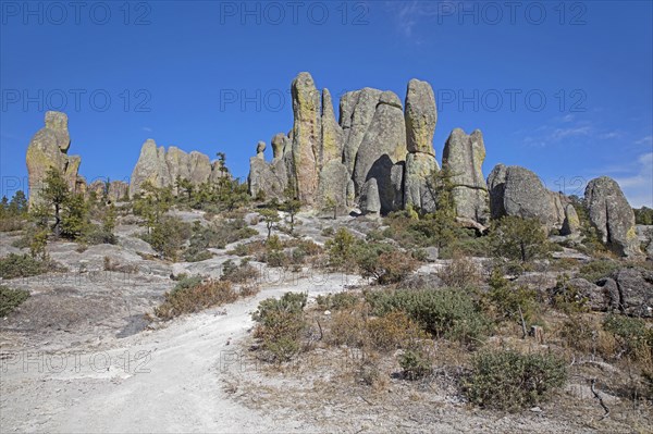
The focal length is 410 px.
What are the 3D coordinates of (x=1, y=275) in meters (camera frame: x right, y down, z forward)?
(-10.90, 1.97, 13.68)

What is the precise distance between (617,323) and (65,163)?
122 feet

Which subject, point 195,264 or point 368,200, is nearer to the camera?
point 195,264

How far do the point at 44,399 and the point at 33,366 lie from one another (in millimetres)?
2087

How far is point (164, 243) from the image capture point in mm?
22469

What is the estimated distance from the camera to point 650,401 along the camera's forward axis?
4.89 metres

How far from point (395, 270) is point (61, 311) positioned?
9599 millimetres

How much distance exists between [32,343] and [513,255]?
59.3 ft

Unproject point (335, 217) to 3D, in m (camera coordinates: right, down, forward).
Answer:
(0.82, 0.00, 36.34)

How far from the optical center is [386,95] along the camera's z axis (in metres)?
42.6

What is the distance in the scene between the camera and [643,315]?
903 centimetres

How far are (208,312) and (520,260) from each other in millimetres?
14176

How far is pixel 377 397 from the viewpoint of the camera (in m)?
5.52

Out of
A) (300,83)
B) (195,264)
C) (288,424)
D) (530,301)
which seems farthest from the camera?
(300,83)

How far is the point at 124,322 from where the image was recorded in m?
10.4

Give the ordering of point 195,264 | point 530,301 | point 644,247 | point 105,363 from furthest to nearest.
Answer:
point 644,247
point 195,264
point 530,301
point 105,363

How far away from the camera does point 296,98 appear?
136ft

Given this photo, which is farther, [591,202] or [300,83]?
[300,83]

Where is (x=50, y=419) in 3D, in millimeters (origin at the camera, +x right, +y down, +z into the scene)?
(-3615, 2653, 5344)

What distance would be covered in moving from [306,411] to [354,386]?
96 centimetres

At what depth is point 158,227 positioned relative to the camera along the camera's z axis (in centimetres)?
2345

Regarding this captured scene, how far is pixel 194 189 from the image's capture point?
5009 cm

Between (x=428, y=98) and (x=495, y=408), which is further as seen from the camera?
(x=428, y=98)
